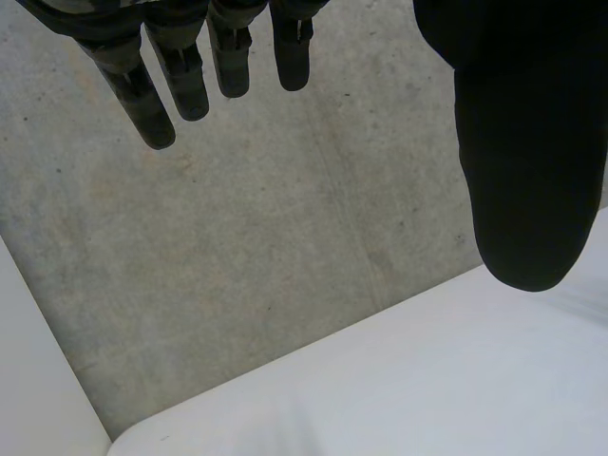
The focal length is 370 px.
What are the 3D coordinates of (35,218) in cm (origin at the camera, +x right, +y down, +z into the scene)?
(-45.6, -2.2, 62.6)

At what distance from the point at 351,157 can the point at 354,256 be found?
0.20 metres

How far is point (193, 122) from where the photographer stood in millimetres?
658

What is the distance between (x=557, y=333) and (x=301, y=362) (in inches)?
16.10

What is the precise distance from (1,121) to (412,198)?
29.06 inches

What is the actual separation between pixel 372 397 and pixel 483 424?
0.494 feet

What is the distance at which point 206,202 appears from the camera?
0.68m

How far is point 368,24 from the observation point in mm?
699

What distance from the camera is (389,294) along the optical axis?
2.531ft

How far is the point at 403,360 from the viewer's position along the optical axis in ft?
1.89

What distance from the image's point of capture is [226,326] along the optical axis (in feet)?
2.33

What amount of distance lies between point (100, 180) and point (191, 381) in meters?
0.40

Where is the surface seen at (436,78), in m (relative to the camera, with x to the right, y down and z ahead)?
(0.262, -0.305, 0.739)

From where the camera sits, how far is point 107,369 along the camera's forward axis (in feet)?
2.22

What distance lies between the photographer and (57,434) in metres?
0.54

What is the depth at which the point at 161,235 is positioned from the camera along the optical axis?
66.8 centimetres

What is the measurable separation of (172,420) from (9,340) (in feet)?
0.95

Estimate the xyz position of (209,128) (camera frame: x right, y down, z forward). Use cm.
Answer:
(-17.0, -18.3, 66.4)
